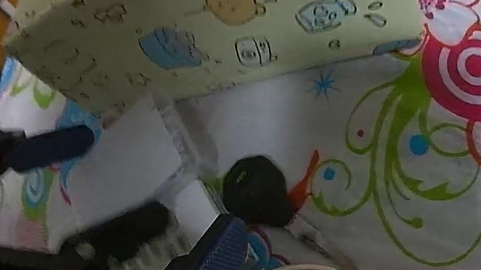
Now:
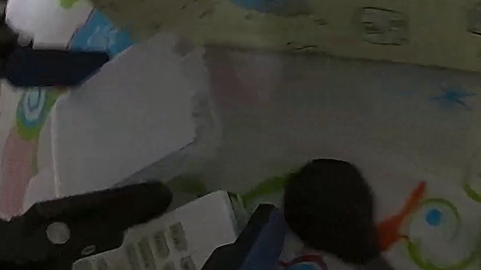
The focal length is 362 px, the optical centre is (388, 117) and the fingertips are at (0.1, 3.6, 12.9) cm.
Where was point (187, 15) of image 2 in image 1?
[135, 86]
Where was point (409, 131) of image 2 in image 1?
[299, 119]
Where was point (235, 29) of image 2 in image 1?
[172, 84]
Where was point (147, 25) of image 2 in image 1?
[111, 104]
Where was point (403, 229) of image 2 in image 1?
[308, 189]
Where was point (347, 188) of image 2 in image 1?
[263, 174]
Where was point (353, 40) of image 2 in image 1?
[245, 67]
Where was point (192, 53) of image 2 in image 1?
[168, 107]
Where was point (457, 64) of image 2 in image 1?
[318, 59]
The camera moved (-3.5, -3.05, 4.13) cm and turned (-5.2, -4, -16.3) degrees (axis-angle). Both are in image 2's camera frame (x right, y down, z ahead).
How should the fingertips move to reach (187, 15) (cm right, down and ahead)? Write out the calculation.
Same point in image 1: (135, 86)
Lens distortion: too large to triangulate
Depth by eye ≈ 10.9 cm
Right of the camera ≈ -7.0 cm
Down from the camera ≈ -3.6 cm
Offset = (right, down, depth) − fingertips = (-7.0, -3.6, 10.9) − (0.1, 3.6, 12.9) = (-7.1, -7.2, -2.0) cm
Would the fingertips close on that exact spot? no
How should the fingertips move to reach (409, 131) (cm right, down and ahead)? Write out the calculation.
Same point in image 1: (299, 119)
Lens distortion: small
Without the rotation = (299, 119) rotated by (5.2, 4, 16.3) degrees = (332, 65)
Disparity in x = 332 − 409 = -77 px
Pixels from centre = 332 − 388 = -56 px
Depth = (focal length × move right − pixels from centre × move ahead) / disparity = (362 × (-3.5) − (-56) × 4.13) / (-77) = (-1267 − (-231.28)) / (-77) = -1035.72 / (-77) = 13.5 cm
Right of the camera = (x − centre x) × depth / focal length = (409 − 388) × 13.5 / 362 = 0.8 cm
Down from the camera = (y − centre y) × depth / focal length = (131 − 117) × 13.5 / 362 = 0.5 cm
Offset = (right, down, depth) − fingertips = (0.8, 0.5, 13.5) − (0.1, 3.6, 12.9) = (0.7, -3.1, 0.6) cm
Would the fingertips close on that exact spot? no
